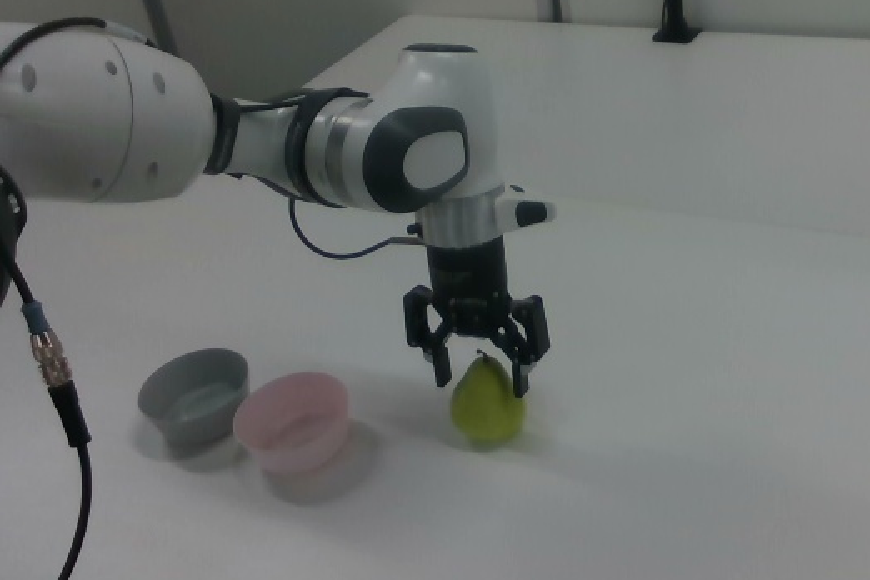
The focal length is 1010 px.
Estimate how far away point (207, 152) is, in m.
0.689
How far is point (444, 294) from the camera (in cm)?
95.3
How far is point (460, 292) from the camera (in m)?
0.945
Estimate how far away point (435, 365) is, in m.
1.023
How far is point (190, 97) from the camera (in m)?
0.662
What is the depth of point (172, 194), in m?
0.685
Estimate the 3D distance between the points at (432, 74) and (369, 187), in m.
0.117
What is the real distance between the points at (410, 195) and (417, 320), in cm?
21.2
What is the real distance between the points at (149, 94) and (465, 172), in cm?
32.3
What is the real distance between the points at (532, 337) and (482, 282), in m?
0.072
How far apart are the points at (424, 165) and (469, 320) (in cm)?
20.7
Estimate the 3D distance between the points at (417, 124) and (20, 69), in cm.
31.8
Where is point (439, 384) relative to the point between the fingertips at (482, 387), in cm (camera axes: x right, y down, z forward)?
-4.5, -0.2, 0.7
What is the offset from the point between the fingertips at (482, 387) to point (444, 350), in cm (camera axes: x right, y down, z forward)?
-4.0, -3.6, 0.9
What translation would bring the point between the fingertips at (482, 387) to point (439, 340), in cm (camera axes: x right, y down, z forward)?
-4.2, -4.9, -2.1
